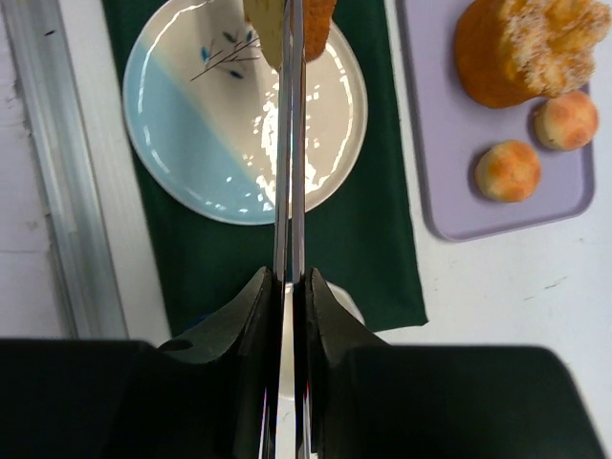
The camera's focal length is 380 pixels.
(1) To grasp the bread located at [509, 171], what opening width is needed?
A: 20 mm
B: 36 mm
C: 65 mm
D: 11 mm
Solution: C
(2) How far would I have to move to get from the bread located at [509, 171] to the cream-and-blue round plate located at [201, 85] in a straight line?
A: 148 mm
B: 307 mm
C: 71 mm
Solution: B
(3) What distance separates the lavender rectangular tray located at [455, 129] from the dark green placemat located at [360, 243]?
A: 164 mm
B: 79 mm
C: 38 mm
Solution: A
